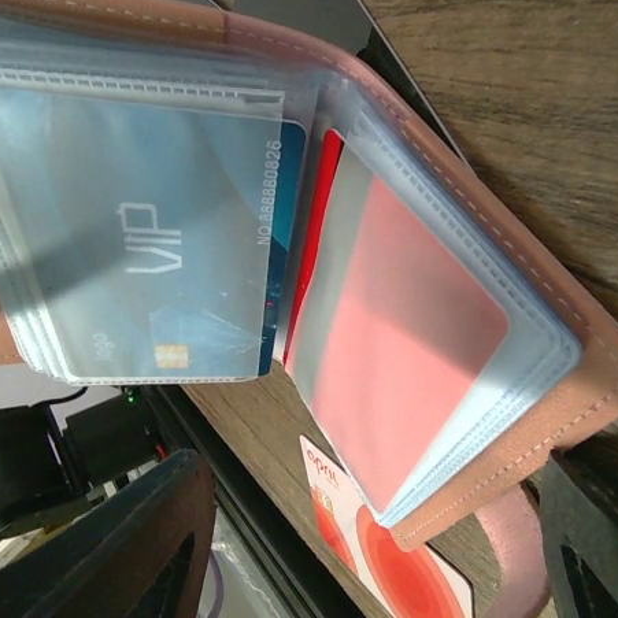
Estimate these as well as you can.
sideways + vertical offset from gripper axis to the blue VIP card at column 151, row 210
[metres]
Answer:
The gripper should go 0.044 metres left and 0.041 metres up.
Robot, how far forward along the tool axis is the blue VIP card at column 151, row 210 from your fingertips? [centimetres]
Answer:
2.8 centimetres in the pointing direction.
